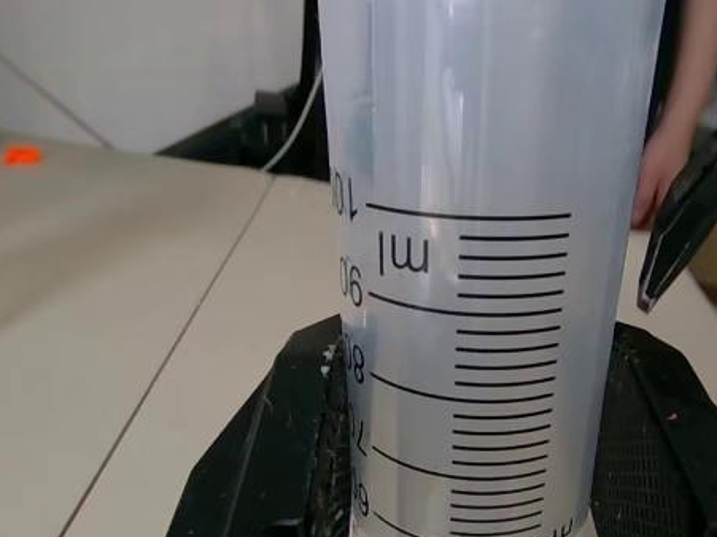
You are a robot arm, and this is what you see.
What's the depth to the spot at pixel [585, 513]?
about 0.084 meters

What's the depth to the syringe at [468, 297]?
about 0.068 meters

What's the depth to the spot at pixel [506, 175]?
about 0.065 meters

What's the depth to the spot at pixel [426, 3]?
about 0.063 meters

What's the depth to the spot at pixel [566, 10]?
about 0.062 meters

